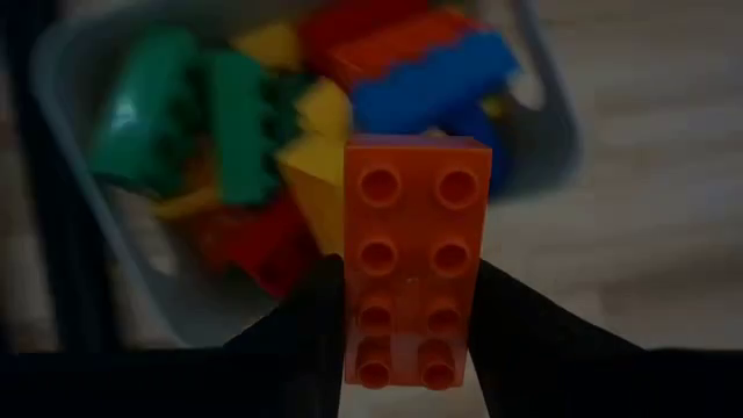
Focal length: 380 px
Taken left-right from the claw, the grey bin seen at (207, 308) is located 83 millimetres left.
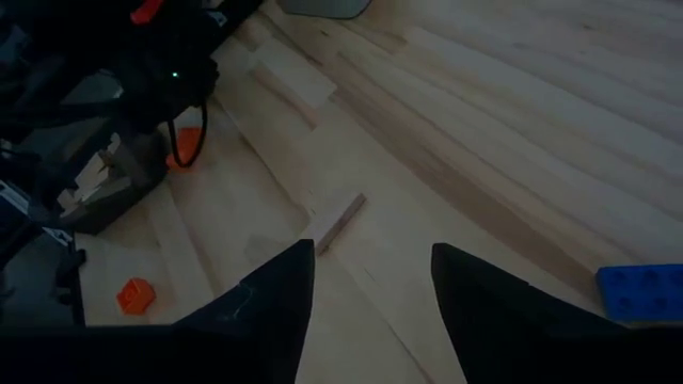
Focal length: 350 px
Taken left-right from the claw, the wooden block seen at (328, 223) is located 27 millimetres left.
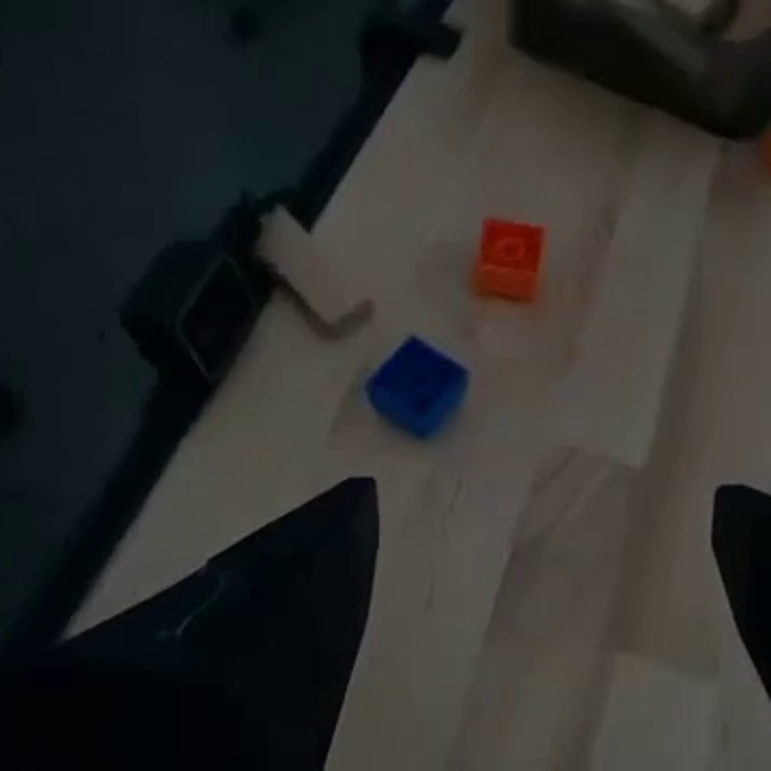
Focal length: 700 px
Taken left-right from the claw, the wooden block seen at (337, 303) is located 81 millimetres left.
